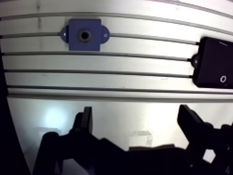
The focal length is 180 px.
Can you measure the spot at pixel column 114, row 57 to the black tray seen at column 220, row 58, in centimeters? Leave out the unit.
=> 32
Could you check if the black tray seen at column 220, row 58 is closer to the camera than 110 cm?
=> Yes
distance from camera to the bearing seen at column 84, row 34, in centimeters? Leave out the unit.
=> 40
